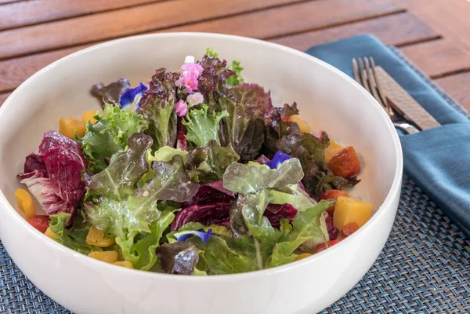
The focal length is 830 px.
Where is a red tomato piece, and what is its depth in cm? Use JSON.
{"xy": [345, 162], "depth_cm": 59.2}
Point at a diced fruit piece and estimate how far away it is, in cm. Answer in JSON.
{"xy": [351, 212], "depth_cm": 54.0}
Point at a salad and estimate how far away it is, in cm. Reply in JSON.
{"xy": [191, 177], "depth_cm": 52.5}
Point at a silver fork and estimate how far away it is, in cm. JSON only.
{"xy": [377, 91], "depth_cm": 68.5}
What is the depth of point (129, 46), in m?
0.66
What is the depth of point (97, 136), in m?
0.56
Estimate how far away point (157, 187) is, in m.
0.51
